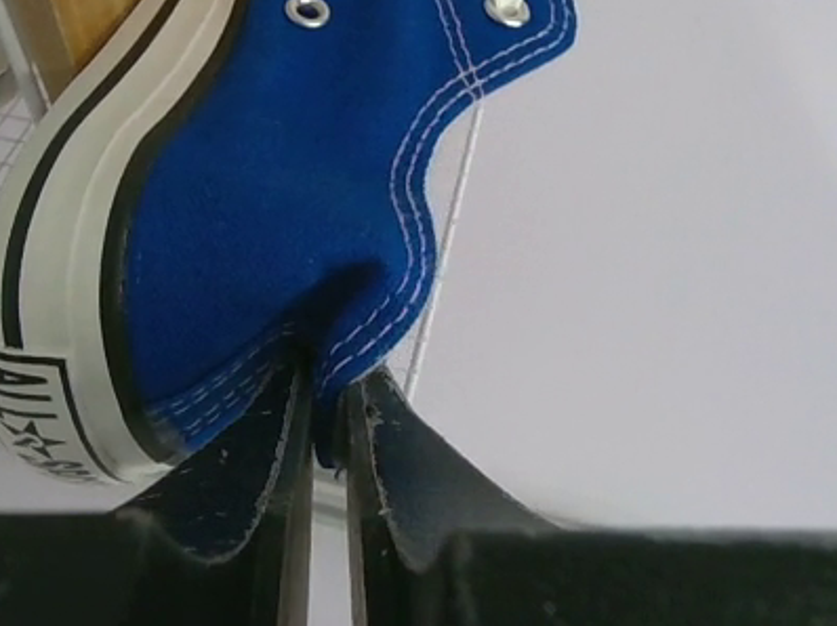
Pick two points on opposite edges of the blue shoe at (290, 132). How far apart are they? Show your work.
True size ~ 6.7 cm
Edges: (118, 33), (429, 213)
Size in pixels = sqrt((429 - 118)**2 + (213 - 33)**2) = 359 px
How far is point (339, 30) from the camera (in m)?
0.161
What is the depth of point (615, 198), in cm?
42.2
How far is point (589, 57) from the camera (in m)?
0.386
